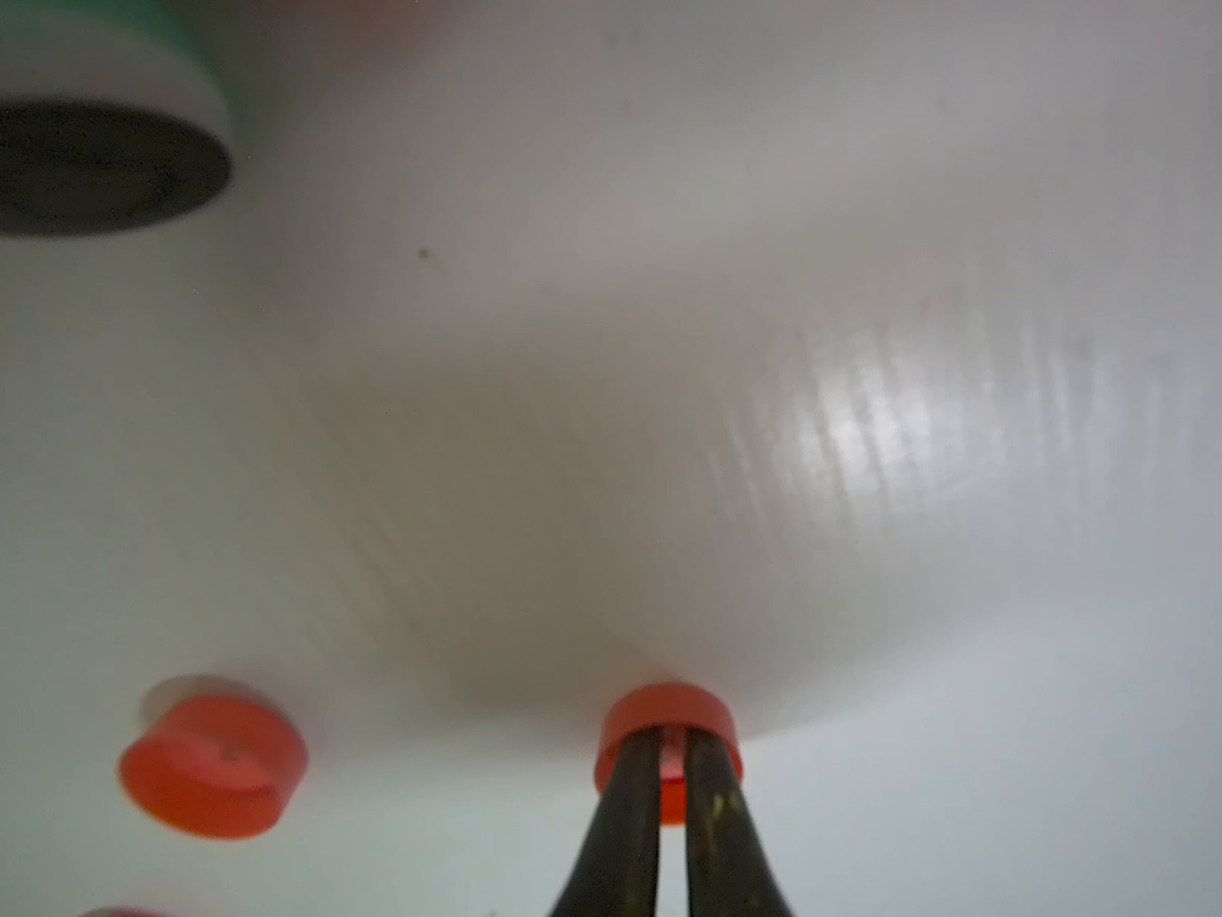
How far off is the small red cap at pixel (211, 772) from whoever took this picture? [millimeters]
91 millimeters.

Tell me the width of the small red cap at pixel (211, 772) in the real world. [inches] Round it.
1 inch.

